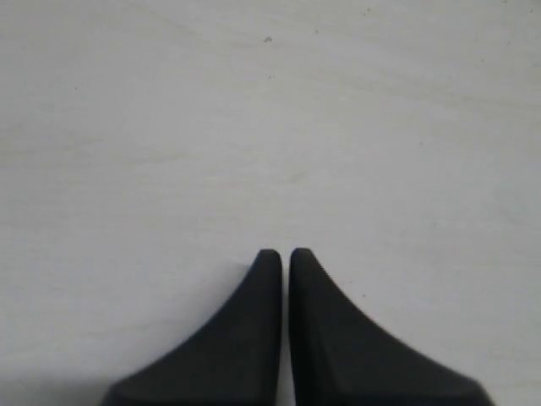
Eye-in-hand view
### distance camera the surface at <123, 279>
11.6cm

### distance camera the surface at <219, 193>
13.4cm

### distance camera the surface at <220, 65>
15.6cm

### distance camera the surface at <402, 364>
6.2cm

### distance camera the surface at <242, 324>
7.8cm

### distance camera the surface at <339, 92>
16.6cm

